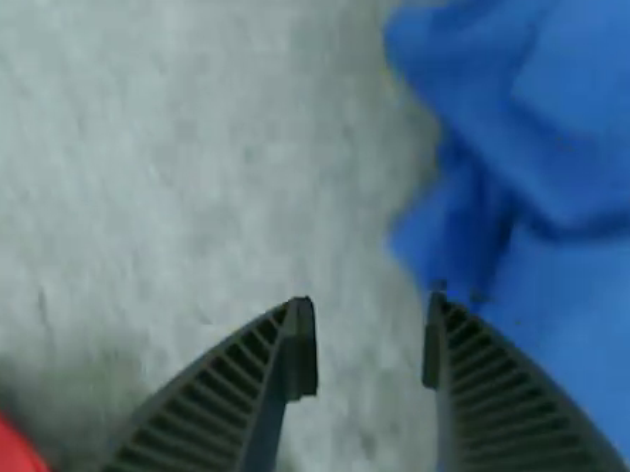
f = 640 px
the surface at 24,435 to the surface at 283,121 straight line = 0.16 meters
the surface at 24,435 depth estimate = 0.27 meters
the surface at 525,105 depth value = 0.23 meters
excess range of the surface at 152,312 relative to the surface at 517,251 = 0.04 meters
distance from the surface at 102,399 to the surface at 517,251 = 0.17 meters
the surface at 415,433 observed depth = 0.25 meters
the surface at 102,399 z distance from camera = 0.27 meters
